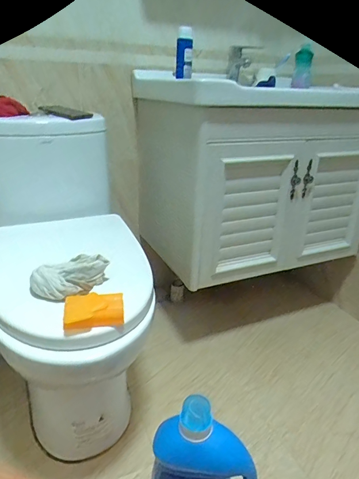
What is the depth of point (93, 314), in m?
0.59
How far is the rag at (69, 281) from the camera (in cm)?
68.9
